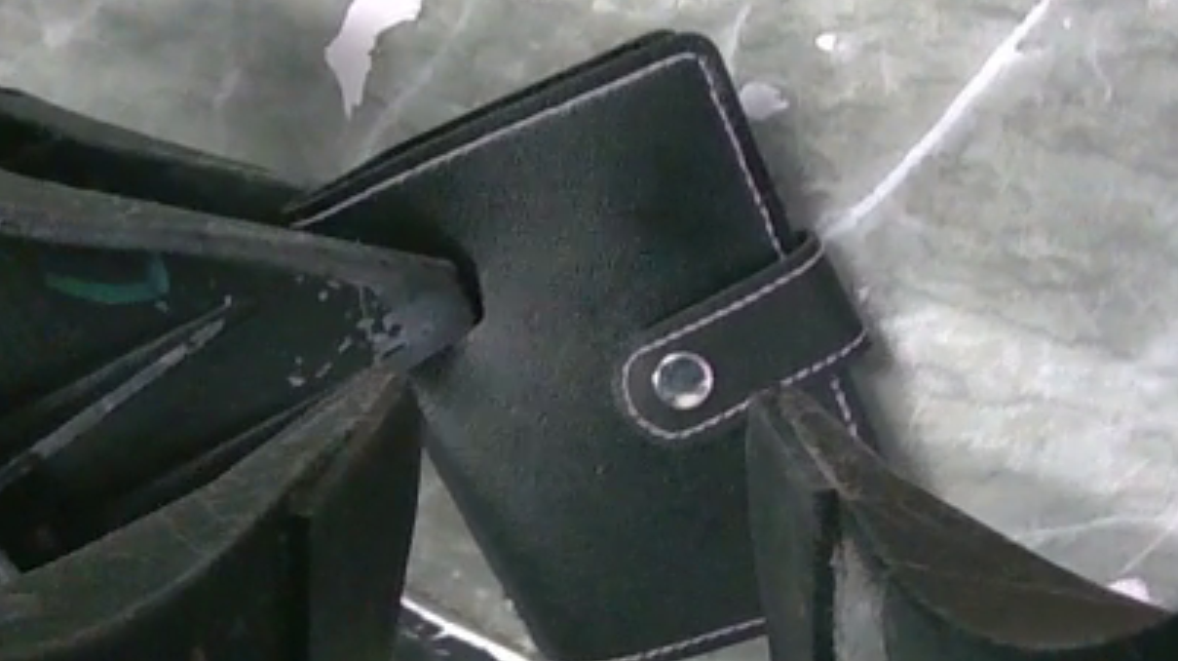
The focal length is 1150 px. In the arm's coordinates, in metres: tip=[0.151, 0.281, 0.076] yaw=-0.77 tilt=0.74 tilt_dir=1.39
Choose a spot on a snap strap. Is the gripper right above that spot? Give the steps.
Snap strap: at (784, 323)
Going straight down, the gripper lands at: (736, 297)
Offset right in the picture ≈ 0.007 m
Offset up in the picture ≈ -0.004 m
Picture right, in the arm's axes = (cos(yaw), sin(yaw)) = (cos(-0.77), sin(-0.77)) = (0.718, -0.696)
Picture up, in the arm's axes = (-sin(yaw), cos(yaw)) = (0.696, 0.718)
Move = offset right * picture right + offset up * picture up = 0.007 * (0.718, -0.696) + (-0.004) * (0.696, 0.718) = (0.002, -0.008) m
Goal = tip + move = (0.151, 0.281) + (0.002, -0.008) = (0.153, 0.273) m
Length of the move = sqrt(0.002^2 + (-0.008)^2) = 0.008 m
Lined up (within 0.02 m)? 0.008 < 0.02, so yes
